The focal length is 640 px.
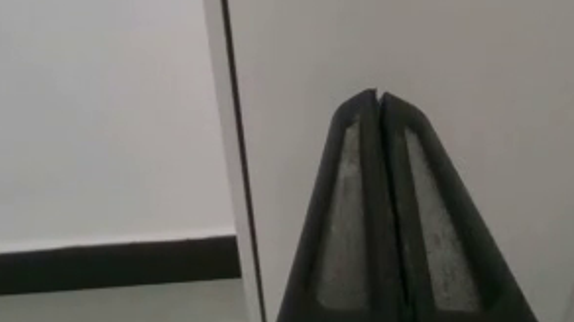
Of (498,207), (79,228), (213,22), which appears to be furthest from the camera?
(79,228)

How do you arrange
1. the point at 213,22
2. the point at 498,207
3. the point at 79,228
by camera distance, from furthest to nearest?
the point at 79,228 > the point at 498,207 > the point at 213,22

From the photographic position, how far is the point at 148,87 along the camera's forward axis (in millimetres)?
605

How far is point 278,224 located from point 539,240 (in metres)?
0.167

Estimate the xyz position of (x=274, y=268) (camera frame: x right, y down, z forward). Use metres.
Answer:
(-0.007, 0.062, 0.387)

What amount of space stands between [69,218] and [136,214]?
0.069 meters

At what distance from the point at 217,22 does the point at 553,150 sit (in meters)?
0.200

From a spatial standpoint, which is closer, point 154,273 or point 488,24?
point 488,24

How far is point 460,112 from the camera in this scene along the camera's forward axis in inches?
13.00

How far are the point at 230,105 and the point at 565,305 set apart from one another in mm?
285

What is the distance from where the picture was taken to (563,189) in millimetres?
374

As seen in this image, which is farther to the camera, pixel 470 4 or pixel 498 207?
pixel 498 207

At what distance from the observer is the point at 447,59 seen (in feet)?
1.015

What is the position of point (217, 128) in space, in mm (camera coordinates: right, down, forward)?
(-67, -32, 636)

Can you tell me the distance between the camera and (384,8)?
11.39 inches

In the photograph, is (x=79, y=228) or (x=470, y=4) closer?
(x=470, y=4)

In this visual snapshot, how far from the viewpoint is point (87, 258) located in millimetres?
726

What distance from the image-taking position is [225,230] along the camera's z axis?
0.719m

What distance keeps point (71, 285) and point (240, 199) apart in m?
0.470

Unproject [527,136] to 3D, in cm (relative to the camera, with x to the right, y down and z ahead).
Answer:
(13.1, -1.4, 34.6)

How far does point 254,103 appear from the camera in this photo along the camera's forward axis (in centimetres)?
31.3

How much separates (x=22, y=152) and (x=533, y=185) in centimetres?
48.5

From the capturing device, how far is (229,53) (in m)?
0.294
